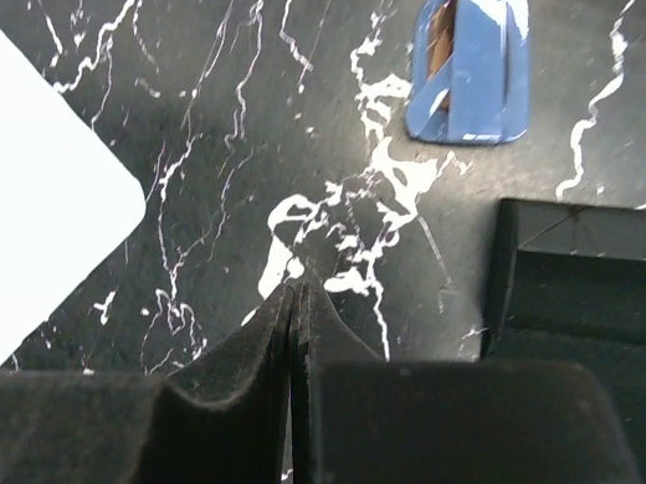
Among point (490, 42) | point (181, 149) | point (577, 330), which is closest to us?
point (490, 42)

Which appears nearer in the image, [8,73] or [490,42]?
[490,42]

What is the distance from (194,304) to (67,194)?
7.9 centimetres

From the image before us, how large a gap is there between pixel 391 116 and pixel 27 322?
7.69 inches

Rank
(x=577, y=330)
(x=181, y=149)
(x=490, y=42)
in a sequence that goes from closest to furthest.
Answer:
(x=490, y=42) < (x=577, y=330) < (x=181, y=149)

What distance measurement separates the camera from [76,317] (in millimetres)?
229

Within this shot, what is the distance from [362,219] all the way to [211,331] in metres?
0.084

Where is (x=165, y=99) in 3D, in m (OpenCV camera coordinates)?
(-0.070, -0.063, 0.215)

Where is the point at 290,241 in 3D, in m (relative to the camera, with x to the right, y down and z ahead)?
(-0.014, 0.000, 0.212)

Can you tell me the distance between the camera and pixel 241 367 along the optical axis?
0.082 metres

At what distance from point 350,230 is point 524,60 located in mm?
95

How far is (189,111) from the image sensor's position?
214 mm

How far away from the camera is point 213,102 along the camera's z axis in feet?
0.697

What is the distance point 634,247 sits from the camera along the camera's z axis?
181 mm

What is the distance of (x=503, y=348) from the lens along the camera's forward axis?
0.196m

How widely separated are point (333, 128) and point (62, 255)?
139mm

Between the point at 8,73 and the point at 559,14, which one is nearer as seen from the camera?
the point at 559,14

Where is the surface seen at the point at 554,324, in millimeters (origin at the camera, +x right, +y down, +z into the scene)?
(92, 33, 193)

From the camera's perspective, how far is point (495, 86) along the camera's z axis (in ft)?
0.573

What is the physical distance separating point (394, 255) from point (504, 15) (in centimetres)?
9.8

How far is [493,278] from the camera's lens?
197 millimetres

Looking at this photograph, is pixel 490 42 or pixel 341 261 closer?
pixel 490 42

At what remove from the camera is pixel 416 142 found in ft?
0.662
